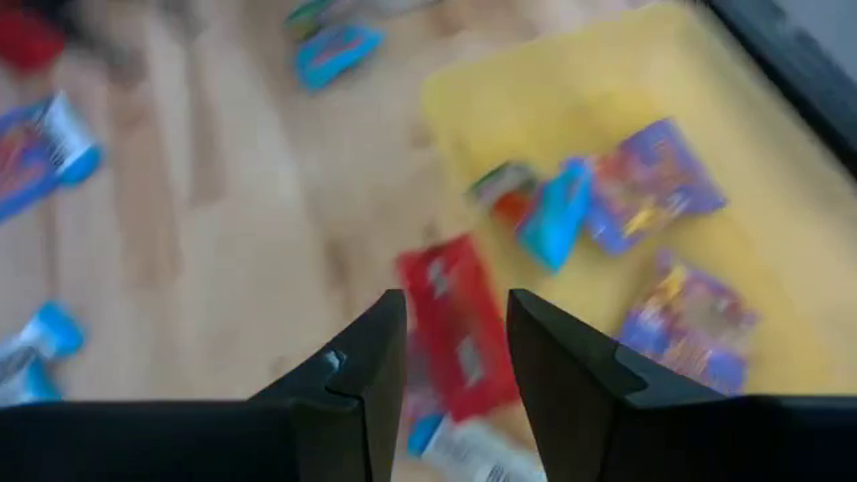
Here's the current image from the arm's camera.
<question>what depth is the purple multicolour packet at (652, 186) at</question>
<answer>About 281 mm.</answer>
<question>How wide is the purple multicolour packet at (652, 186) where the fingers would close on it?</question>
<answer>About 63 mm.</answer>
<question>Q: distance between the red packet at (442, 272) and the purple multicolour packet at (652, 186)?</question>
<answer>About 147 mm.</answer>
